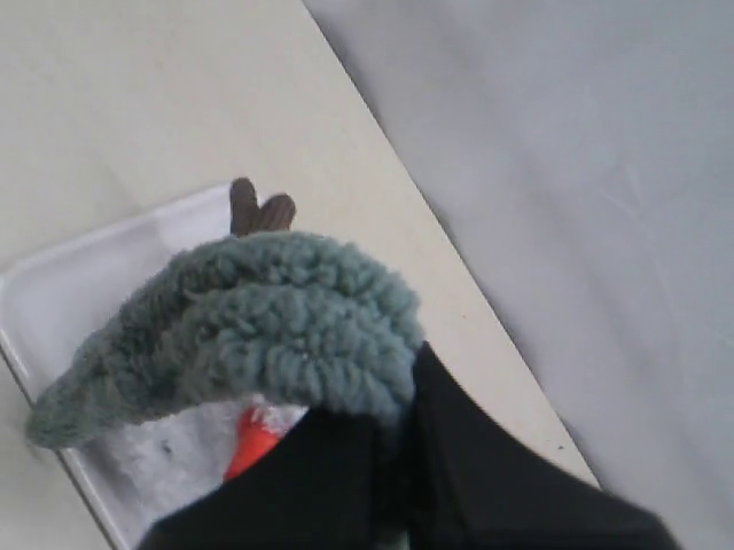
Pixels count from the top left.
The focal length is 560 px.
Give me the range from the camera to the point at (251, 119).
About 474 millimetres from the camera.
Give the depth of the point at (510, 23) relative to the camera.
I'd say 435 millimetres.
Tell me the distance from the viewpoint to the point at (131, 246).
377 millimetres or so.
